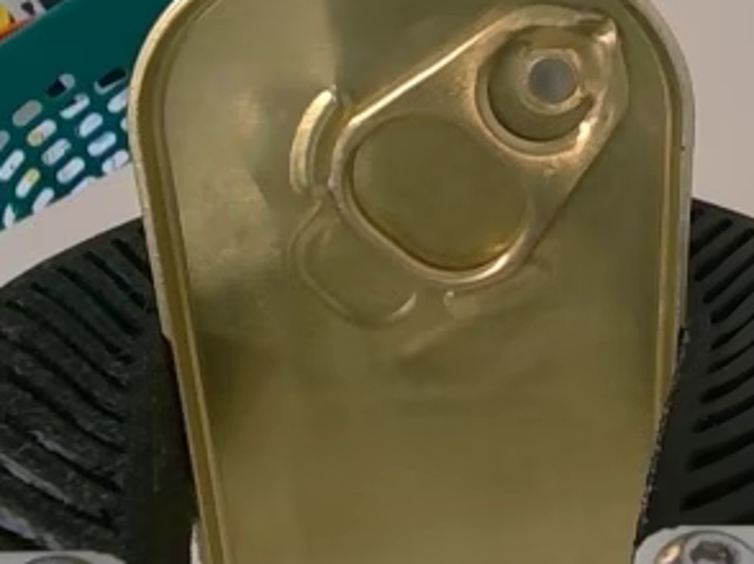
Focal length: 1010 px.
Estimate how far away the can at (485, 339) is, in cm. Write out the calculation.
Actual size ≈ 4.9 cm
Edge pixels: (170, 339), (675, 339)
Size in the image = 675 − 170 = 505 px
Depth = focal length × actual size / size in the image = 1010 × 4.9 / 505 = 9.8 cm
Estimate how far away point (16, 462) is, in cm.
7.9
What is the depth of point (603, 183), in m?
0.094
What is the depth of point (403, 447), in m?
0.102
